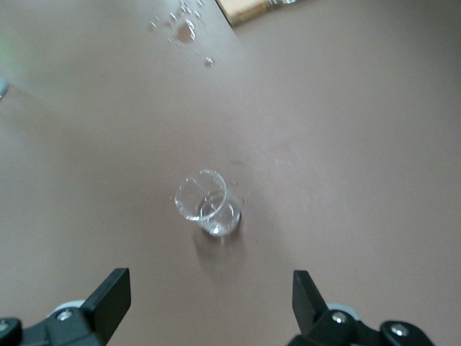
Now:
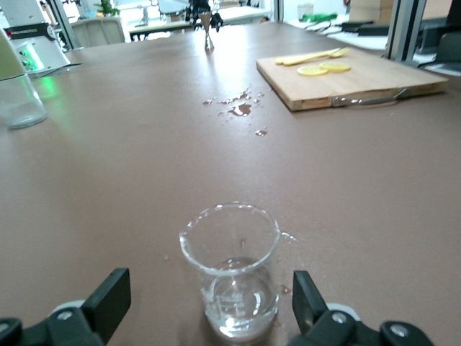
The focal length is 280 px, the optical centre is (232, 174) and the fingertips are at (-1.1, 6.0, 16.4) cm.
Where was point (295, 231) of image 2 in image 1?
[249, 157]
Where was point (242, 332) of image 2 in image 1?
[224, 231]
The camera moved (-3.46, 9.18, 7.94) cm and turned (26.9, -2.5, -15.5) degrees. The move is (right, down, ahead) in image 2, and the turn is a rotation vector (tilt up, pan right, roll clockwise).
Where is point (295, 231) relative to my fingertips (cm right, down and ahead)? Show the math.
Same point in image 1: (249, 157)
Lens distortion: small
With the camera's turn undone = (249, 157) rotated by (-26.9, 2.5, 15.5) degrees = (249, 302)
Shift in y = 302 - 231 = 71 px
Pixels from centre = 302 - 174 = 128 px
Depth = (focal length * move down - pixels from centre * move ahead) / shift = (280 * 9.18 - 128 * 7.94) / 71 = (2570.4 - 1016.32) / 71 = 1554.08 / 71 = 21.9 cm
Right of the camera = (x - centre x) * depth / focal length = (295 - 232) * 21.9 / 280 = 4.9 cm
Down from the camera = (y - centre y) * depth / focal length = (231 - 174) * 21.9 / 280 = 4.5 cm
Offset = (right, down, depth) - fingertips = (4.9, 4.5, 21.9) - (-1.1, 6.0, 16.4) = (6.0, -1.5, 5.5) cm
Between the fingers? no
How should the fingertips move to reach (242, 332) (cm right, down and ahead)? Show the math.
Same point in image 1: (224, 231)
Lens distortion: small
With the camera's turn undone = (224, 231) rotated by (-26.9, 2.5, 15.5) degrees = (196, 390)
Shift in y = 390 - 332 = 58 px
Pixels from centre = 390 - 174 = 216 px
Depth = (focal length * move down - pixels from centre * move ahead) / shift = (280 * 9.18 - 216 * 7.94) / 58 = (2570.4 - 1715.04) / 58 = 855.36 / 58 = 14.7 cm
Right of the camera = (x - centre x) * depth / focal length = (242 - 232) * 14.7 / 280 = 0.5 cm
Down from the camera = (y - centre y) * depth / focal length = (332 - 174) * 14.7 / 280 = 8.3 cm
Offset = (right, down, depth) - fingertips = (0.5, 8.3, 14.7) - (-1.1, 6.0, 16.4) = (1.6, 2.3, -1.7) cm
Between the fingers? no
